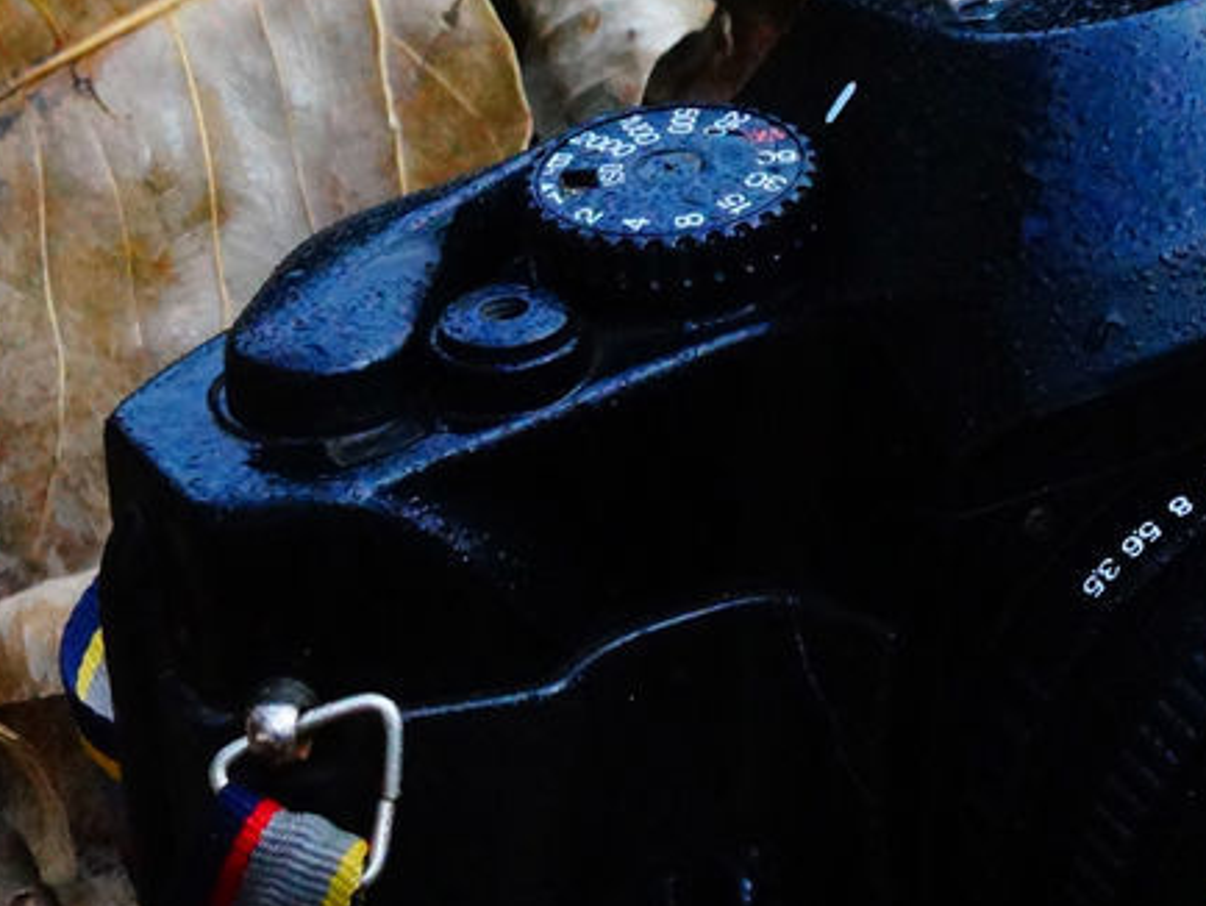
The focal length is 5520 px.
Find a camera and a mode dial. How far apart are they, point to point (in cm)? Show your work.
Camera: at (1140, 626), depth ≈ 40.4 cm
Mode dial: at (668, 204), depth ≈ 40.0 cm
Difference in the image plane ≈ 4.6 cm
Depth difference = 40.4 - 40.0 = 0.4 cm
Total distance = √(difference in the image plane² + depth difference²) = √(4.6² + 0.4²) = 4.6 cm
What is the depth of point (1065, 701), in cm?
40.5
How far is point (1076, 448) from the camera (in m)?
0.401
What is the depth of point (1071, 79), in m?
0.400
